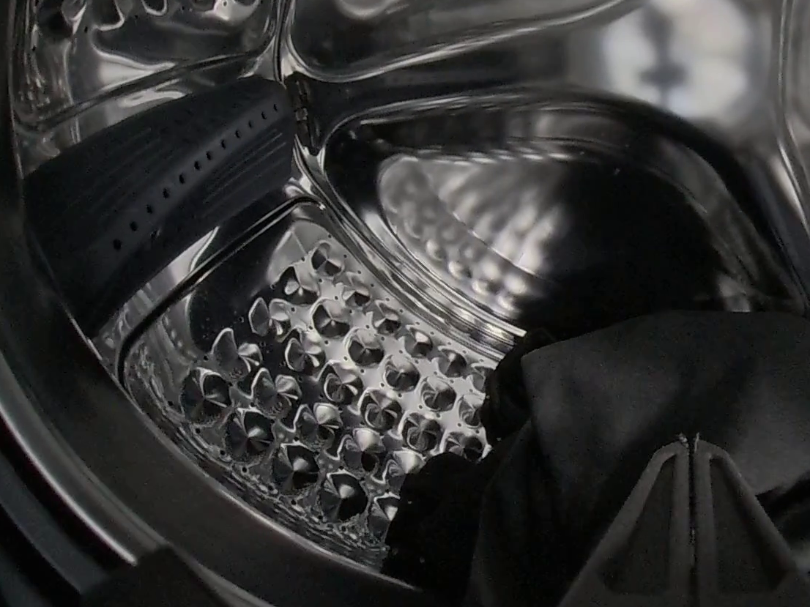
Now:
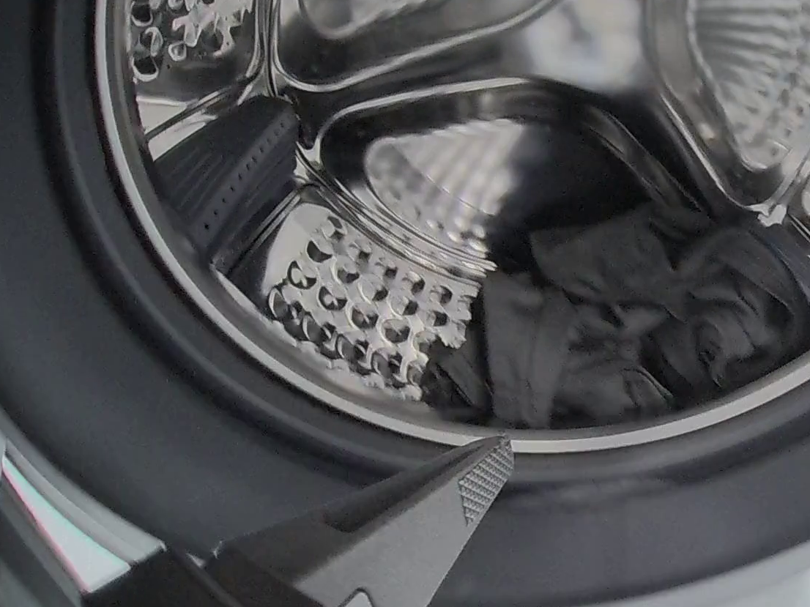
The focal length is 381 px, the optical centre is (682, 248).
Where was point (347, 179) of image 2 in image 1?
[355, 199]
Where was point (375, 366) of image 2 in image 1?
[342, 459]
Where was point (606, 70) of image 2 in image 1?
[701, 104]
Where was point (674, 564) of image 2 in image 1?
out of view
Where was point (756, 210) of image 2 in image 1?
out of view
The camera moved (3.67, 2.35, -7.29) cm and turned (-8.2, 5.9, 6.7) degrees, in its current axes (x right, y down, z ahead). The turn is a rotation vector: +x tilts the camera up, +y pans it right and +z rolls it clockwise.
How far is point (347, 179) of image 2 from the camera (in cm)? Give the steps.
In image 1: (355, 199)
Lens distortion: too large to triangulate
Depth ≈ 24.7 cm
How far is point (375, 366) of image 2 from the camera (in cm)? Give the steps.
In image 1: (342, 459)
Lens distortion: too large to triangulate
Depth ≈ 20.7 cm
